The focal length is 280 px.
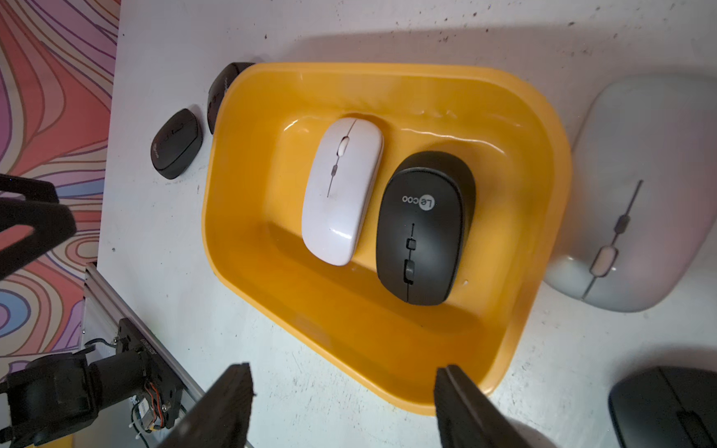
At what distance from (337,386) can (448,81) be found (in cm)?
24.2

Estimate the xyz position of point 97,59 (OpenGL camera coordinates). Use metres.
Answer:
(-0.495, 0.291, -0.504)

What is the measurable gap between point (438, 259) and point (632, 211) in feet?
0.309

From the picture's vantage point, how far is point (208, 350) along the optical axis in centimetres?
35.2

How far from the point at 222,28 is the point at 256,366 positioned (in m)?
0.382

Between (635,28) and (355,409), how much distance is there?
0.307m

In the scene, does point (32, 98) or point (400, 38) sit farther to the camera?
point (32, 98)

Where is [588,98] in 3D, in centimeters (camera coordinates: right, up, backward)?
(13.2, 6.8, -16.4)

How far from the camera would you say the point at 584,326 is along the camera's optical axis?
16.4cm

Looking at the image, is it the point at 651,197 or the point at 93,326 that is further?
the point at 93,326

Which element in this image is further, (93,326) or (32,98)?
(93,326)

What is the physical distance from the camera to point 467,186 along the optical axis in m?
0.176

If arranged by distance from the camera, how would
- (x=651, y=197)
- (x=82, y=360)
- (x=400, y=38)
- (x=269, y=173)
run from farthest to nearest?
(x=82, y=360)
(x=269, y=173)
(x=400, y=38)
(x=651, y=197)

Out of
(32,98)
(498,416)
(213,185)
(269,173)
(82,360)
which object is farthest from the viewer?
(32,98)

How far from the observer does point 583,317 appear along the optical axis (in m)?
0.165

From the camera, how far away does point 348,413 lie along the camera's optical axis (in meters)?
0.245

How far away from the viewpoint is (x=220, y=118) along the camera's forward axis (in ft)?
0.772

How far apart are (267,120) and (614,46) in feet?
0.833

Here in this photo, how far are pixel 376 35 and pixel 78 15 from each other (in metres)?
0.614

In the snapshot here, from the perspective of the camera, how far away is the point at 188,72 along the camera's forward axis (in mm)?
377

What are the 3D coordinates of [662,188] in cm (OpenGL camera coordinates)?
(14.2, 1.6, -13.5)

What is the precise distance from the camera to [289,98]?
9.65 inches

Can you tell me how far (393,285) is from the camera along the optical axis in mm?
201
